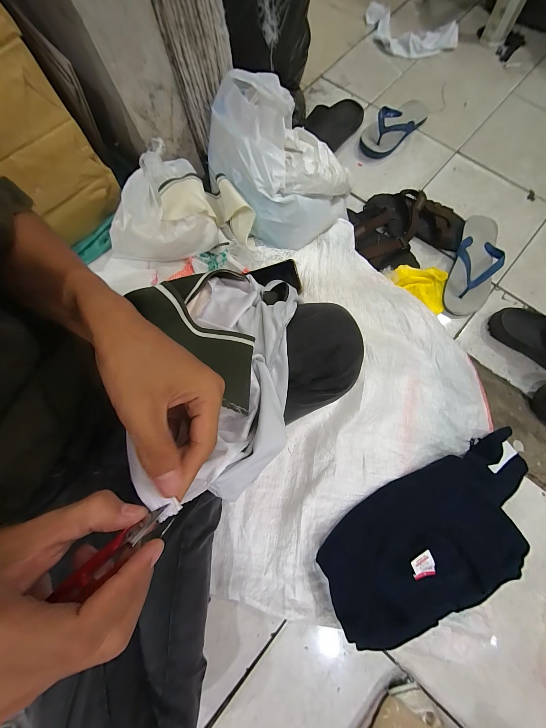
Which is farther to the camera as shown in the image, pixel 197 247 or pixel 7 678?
pixel 197 247

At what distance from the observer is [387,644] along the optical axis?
1.022 ft

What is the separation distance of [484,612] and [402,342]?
0.44m

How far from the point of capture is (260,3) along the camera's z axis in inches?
18.60

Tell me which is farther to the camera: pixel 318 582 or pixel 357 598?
pixel 318 582

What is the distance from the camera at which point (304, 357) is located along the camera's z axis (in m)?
0.27

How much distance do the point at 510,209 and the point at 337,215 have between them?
49.5 cm

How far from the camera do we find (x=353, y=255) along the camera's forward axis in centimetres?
56.2

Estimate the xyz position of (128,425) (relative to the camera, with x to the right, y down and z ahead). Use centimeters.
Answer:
(-9.1, 3.9, 15.8)

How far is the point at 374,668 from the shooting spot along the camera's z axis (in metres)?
0.36

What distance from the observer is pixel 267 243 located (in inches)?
22.01

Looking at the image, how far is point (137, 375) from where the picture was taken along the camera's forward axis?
163mm

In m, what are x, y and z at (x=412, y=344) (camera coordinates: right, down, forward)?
(0.280, -0.037, 0.493)

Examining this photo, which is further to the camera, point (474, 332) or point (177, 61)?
point (474, 332)

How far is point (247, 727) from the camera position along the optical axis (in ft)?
1.12

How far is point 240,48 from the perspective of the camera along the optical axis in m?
0.51

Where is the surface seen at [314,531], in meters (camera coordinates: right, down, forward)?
(0.069, 0.273, 0.393)

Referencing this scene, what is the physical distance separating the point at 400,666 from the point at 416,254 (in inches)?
31.49

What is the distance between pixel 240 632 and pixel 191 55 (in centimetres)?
98.0

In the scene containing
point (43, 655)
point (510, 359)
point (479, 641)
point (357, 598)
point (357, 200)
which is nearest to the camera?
point (43, 655)

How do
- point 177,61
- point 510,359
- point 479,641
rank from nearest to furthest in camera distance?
point 479,641 < point 177,61 < point 510,359

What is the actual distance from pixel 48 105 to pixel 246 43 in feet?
1.25

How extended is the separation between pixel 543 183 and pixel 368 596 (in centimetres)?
103.1
